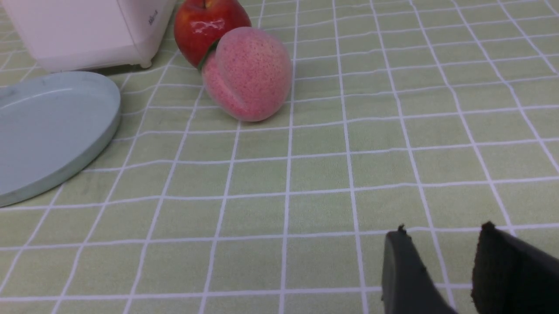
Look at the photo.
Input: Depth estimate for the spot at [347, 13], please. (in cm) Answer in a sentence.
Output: Seen from the camera, the spot at [347, 13] lies at a depth of 50.6 centimetres.
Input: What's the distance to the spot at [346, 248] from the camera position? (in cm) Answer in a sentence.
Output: The spot at [346, 248] lies at roughly 26.2 centimetres from the camera.
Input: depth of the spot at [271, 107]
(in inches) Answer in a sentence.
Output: The spot at [271, 107] has a depth from the camera of 13.6 inches.
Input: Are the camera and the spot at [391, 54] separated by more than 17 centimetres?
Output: yes
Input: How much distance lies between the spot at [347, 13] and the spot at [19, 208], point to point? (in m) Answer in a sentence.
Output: Going straight from the spot at [347, 13] to the spot at [19, 208] covers 0.415 metres.
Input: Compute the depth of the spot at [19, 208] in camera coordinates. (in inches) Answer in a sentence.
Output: The z-distance from the camera to the spot at [19, 208] is 12.9 inches.
